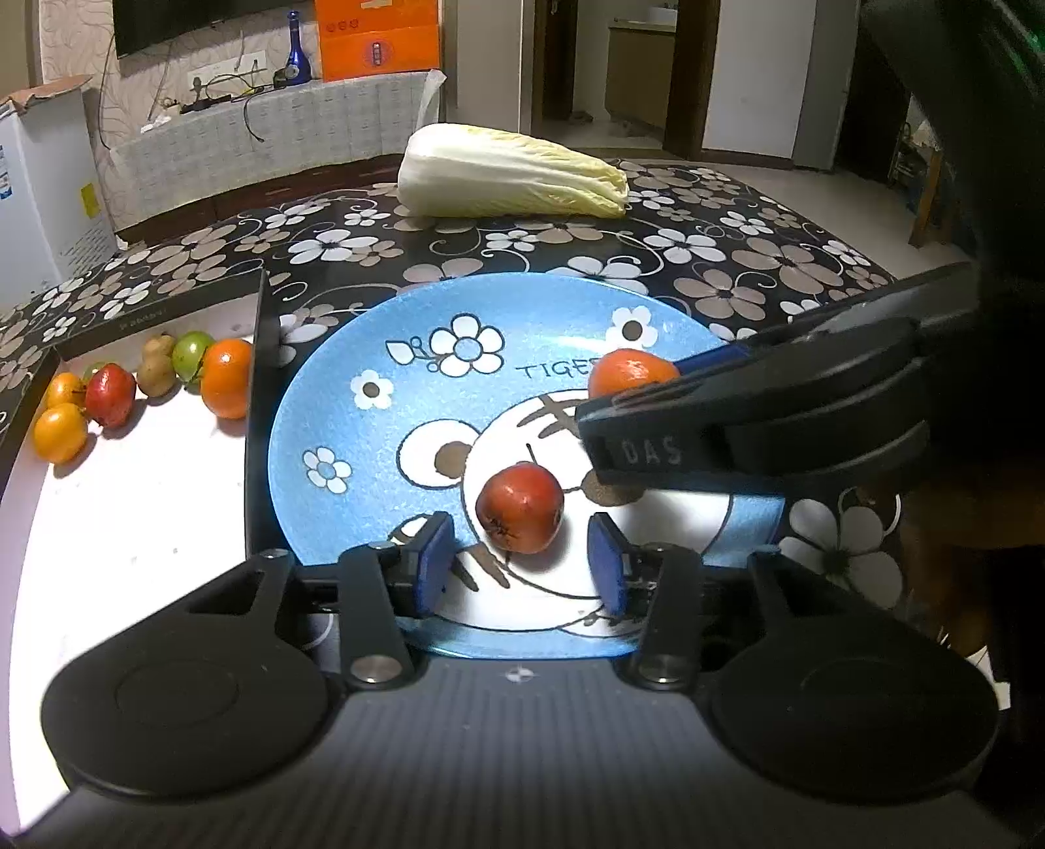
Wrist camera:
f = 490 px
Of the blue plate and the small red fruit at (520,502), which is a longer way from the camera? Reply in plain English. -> When the blue plate and the small red fruit at (520,502) are compared by camera distance, the farther is the blue plate.
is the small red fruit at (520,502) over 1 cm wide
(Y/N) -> Y.
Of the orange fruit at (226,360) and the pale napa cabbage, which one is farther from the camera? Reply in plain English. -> Between the pale napa cabbage and the orange fruit at (226,360), the object deeper in the scene is the pale napa cabbage.
